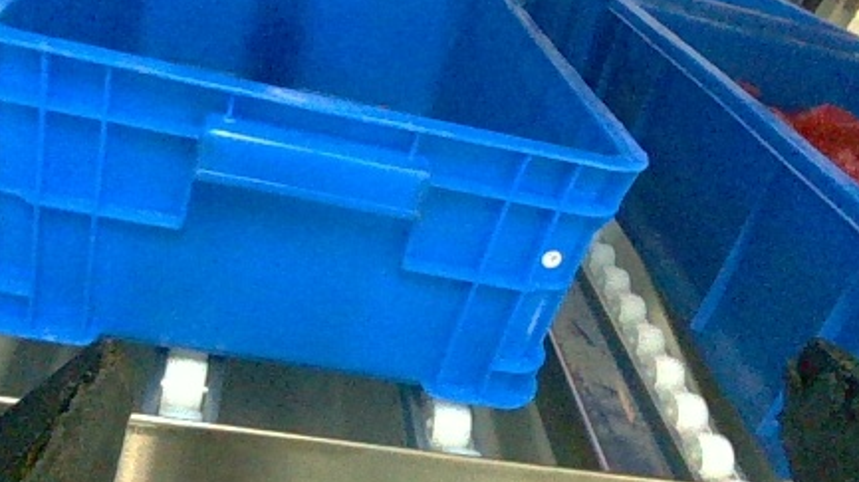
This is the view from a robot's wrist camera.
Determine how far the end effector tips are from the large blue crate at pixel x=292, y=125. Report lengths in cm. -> around 25.7 cm
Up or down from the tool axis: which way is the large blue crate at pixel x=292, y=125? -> down
